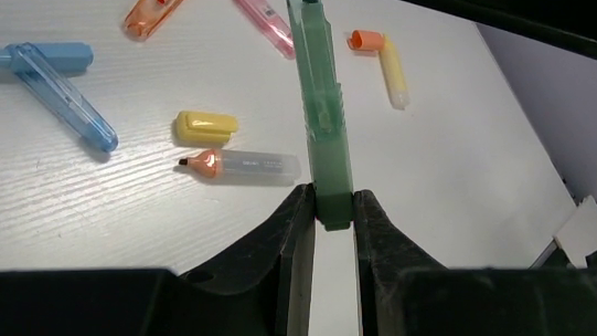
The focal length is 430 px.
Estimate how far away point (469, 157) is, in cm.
57.1
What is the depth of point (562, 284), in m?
0.03
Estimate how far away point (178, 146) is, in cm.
32.9
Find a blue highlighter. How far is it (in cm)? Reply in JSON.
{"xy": [56, 82], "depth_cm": 27.6}
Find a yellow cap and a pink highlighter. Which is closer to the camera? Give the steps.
Yellow cap: at (205, 127), depth ~ 33.3 cm
Pink highlighter: at (257, 10), depth ~ 42.7 cm
Comparison: 33.3 < 42.7
Answer: yellow cap
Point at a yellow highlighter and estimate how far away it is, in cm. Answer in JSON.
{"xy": [384, 65], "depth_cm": 53.0}
